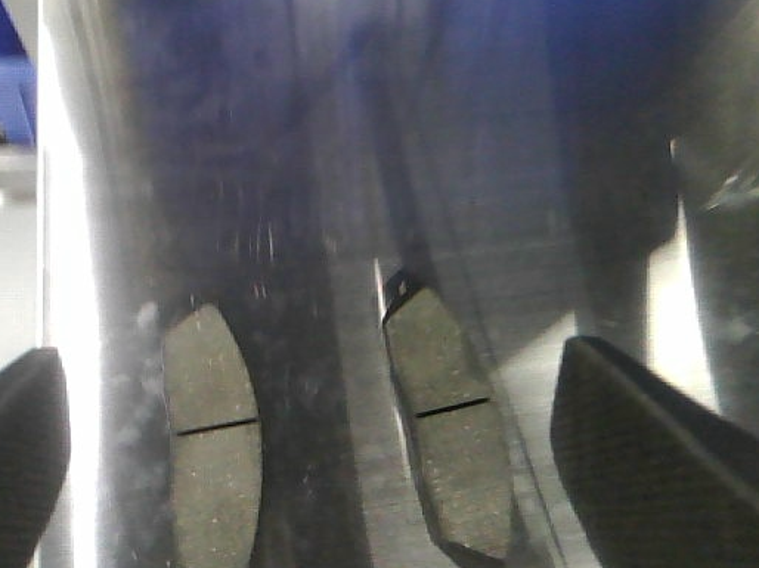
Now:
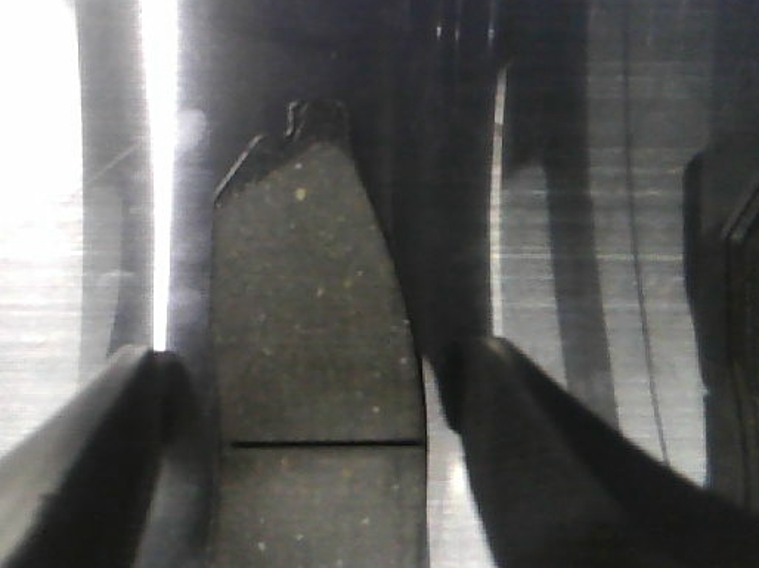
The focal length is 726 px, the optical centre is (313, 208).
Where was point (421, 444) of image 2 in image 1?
[258, 419]
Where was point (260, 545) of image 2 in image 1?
[193, 473]
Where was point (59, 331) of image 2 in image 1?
[97, 405]
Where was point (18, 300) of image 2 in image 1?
[77, 394]
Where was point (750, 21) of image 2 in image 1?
[373, 241]
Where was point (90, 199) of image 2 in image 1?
[108, 346]
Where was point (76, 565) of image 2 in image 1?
on the gripper
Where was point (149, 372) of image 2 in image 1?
on the gripper
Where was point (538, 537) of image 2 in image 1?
on the gripper
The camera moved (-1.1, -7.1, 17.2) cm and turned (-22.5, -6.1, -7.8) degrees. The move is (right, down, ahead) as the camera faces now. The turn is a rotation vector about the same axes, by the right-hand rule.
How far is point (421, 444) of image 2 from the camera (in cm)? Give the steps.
Match in image 1: (258, 419)
Lens distortion: small
Without the rotation = (258, 419) rotated by (22.5, 6.1, 7.8) degrees = (329, 125)
Parallax in y = 125 − 444 = -319 px
Pixels from centre = 125 − 208 = -83 px
Depth = (focal length × move down − pixels from centre × move ahead) ÷ parallax = (726 × (-7.1) − (-83) × 17.2) ÷ (-319) = (-5154.6 − (-1427.6)) ÷ (-319) = -3727 ÷ (-319) = 11.7 cm
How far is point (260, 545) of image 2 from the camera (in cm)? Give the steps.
Match in image 1: (193, 473)
Lens distortion: small
Without the rotation = (193, 473) rotated by (22.5, 6.1, 7.8) degrees = (263, 164)
Parallax in y = 164 − 545 = -381 px
Pixels from centre = 164 − 208 = -44 px
Depth = (focal length × move down − pixels from centre × move ahead) ÷ parallax = (726 × (-7.1) − (-44) × 17.2) ÷ (-381) = (-5154.6 − (-756.8)) ÷ (-381) = -4397.8 ÷ (-381) = 11.5 cm
